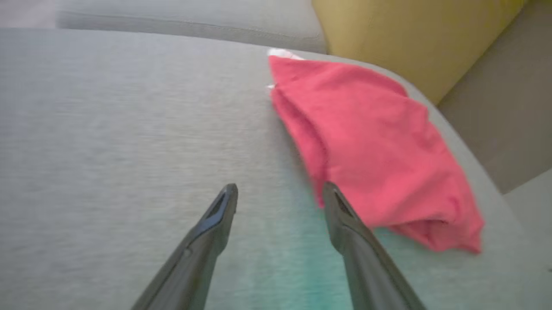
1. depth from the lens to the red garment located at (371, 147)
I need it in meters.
Somewhere near 0.141 meters.
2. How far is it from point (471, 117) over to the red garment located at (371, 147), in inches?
That's roughly 20.8 inches.
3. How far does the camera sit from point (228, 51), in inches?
Approximately 10.5 inches.
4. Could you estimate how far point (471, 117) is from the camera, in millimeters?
It's about 479 millimeters away.
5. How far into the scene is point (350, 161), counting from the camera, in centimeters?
The camera is 13.0 centimeters from point (350, 161).
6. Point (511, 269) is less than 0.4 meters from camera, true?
Yes.
